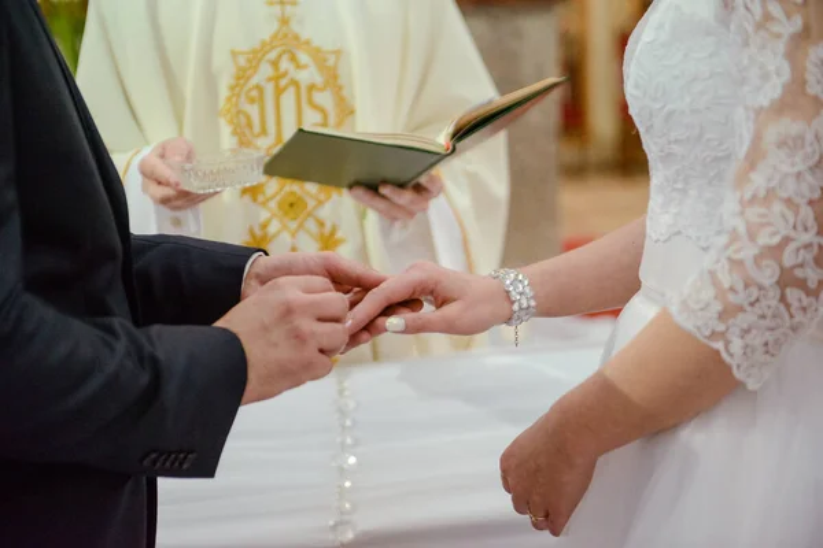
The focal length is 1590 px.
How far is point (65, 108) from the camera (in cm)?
119.7
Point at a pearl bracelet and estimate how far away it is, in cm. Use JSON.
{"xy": [517, 295], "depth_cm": 152.8}
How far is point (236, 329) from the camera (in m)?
1.26
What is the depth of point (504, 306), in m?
1.53
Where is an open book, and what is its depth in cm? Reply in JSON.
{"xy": [395, 147], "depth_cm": 163.6}
